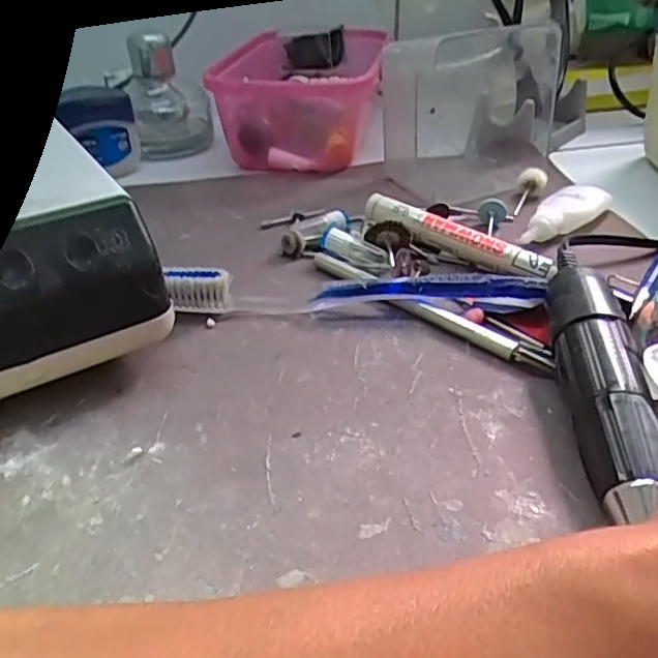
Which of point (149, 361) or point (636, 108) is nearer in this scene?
point (149, 361)

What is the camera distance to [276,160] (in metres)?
0.43

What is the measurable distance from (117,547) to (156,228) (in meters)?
0.22

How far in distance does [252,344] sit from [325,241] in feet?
0.26

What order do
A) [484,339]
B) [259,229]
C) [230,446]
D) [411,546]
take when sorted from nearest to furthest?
[411,546], [230,446], [484,339], [259,229]

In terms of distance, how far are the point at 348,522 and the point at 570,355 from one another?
101 millimetres

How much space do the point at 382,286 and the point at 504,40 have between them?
0.789 ft

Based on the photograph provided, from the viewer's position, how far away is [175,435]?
0.23 meters

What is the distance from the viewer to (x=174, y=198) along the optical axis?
0.40 meters

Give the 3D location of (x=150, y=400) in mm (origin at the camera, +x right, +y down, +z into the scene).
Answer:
(-70, 28, 242)

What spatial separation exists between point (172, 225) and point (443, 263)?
0.16 metres

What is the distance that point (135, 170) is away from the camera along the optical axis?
448 millimetres

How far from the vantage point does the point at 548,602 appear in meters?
0.10

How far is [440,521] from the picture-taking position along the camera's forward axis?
0.19 meters

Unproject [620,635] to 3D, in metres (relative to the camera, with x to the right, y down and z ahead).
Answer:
(0.048, 0.050, 0.102)

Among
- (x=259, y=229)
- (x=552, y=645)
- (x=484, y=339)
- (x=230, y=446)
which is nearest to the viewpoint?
(x=552, y=645)

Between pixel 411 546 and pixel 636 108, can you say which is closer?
pixel 411 546

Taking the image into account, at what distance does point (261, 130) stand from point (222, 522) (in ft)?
0.99

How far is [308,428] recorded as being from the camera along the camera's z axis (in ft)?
0.74

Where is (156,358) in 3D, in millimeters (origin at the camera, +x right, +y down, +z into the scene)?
(-74, 13, 264)

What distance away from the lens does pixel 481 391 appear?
243 mm

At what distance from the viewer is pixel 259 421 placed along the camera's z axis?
0.23 m

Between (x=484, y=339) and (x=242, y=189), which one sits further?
(x=242, y=189)
